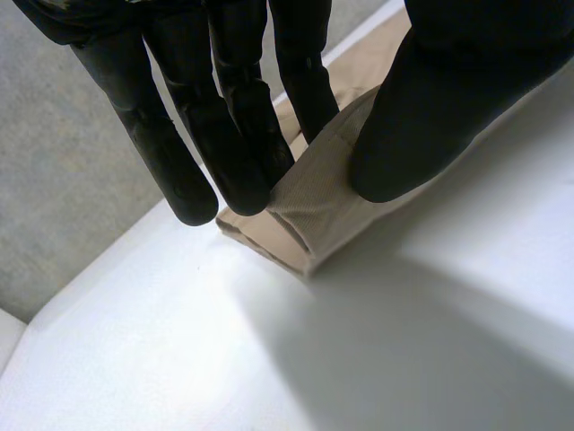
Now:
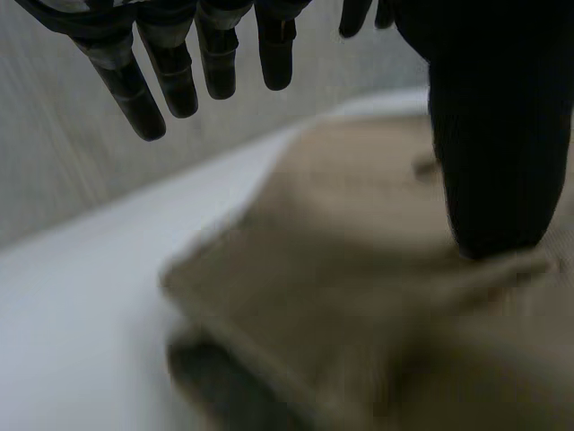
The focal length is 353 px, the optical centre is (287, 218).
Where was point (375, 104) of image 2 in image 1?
out of view
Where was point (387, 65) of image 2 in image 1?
out of view
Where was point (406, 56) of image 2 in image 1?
out of view
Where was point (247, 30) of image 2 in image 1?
out of view
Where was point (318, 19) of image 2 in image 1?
out of view
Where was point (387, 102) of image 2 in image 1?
out of view
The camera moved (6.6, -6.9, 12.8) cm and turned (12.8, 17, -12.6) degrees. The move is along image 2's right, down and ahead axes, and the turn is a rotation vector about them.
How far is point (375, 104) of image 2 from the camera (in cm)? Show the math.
In image 1: out of view, so can't triangulate
Estimated depth ≈ 80.0 cm
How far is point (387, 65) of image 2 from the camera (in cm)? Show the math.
In image 1: out of view, so can't triangulate
Estimated depth ≈ 92.0 cm
